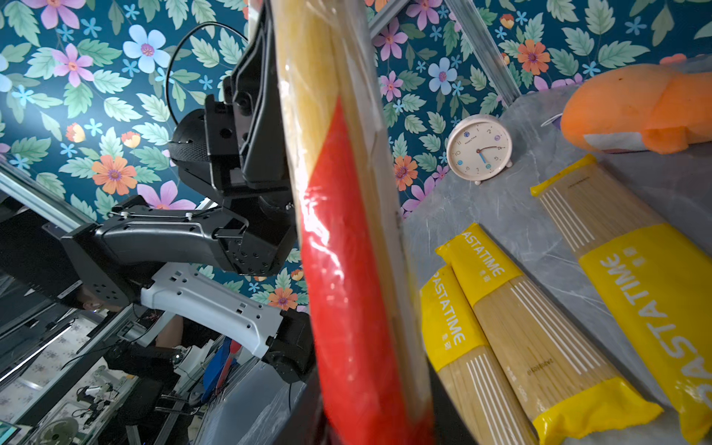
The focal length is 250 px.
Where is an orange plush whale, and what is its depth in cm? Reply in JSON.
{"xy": [641, 107], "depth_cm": 29.8}
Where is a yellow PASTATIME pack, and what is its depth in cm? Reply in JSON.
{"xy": [488, 269], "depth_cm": 35.6}
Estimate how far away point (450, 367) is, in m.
0.305
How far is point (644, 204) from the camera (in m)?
0.274
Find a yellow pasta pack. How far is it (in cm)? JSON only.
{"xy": [577, 399], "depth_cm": 20.8}
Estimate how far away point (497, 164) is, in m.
0.524
